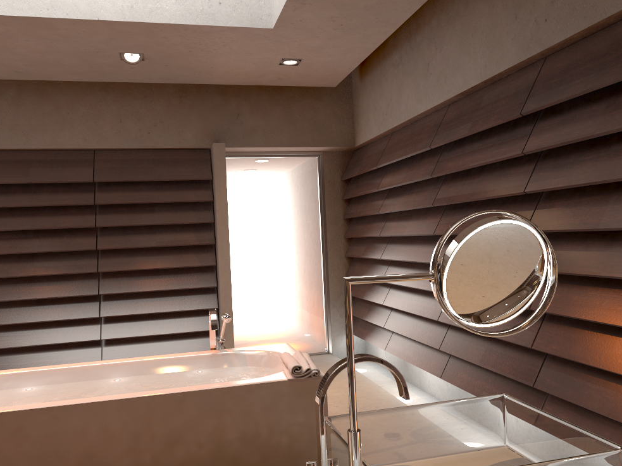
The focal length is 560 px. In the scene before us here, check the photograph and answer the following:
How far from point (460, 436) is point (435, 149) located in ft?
9.47

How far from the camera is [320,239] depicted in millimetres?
5550

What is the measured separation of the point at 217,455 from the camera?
8.36 feet

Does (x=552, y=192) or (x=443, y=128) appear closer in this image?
(x=552, y=192)

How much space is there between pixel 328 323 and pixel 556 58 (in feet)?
11.4

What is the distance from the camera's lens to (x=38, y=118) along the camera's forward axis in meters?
4.68

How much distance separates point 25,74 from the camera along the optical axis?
14.1ft

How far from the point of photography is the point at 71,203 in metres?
4.66

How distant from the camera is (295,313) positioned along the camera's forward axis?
5.48 m

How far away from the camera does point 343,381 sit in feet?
14.6

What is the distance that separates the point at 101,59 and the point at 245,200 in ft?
6.06

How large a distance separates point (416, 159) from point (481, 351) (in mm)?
1506

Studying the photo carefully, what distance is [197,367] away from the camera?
10.8 feet

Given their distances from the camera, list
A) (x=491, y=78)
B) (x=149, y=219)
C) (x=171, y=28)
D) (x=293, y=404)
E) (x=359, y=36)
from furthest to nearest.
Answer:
(x=149, y=219) > (x=359, y=36) > (x=171, y=28) > (x=491, y=78) > (x=293, y=404)

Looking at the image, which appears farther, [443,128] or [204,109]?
[204,109]

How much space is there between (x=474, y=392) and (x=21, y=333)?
3.58m

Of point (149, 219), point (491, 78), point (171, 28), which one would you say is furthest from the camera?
point (149, 219)

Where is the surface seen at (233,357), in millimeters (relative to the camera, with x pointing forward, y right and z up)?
(3352, -464, -744)

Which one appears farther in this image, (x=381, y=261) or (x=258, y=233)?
(x=258, y=233)

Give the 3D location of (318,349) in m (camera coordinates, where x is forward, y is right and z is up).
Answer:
(5.53, 0.08, -1.15)

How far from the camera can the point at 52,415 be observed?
2381mm

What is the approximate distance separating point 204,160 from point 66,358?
6.66ft

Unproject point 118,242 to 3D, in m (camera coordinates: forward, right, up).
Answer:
(4.76, -1.63, -0.08)
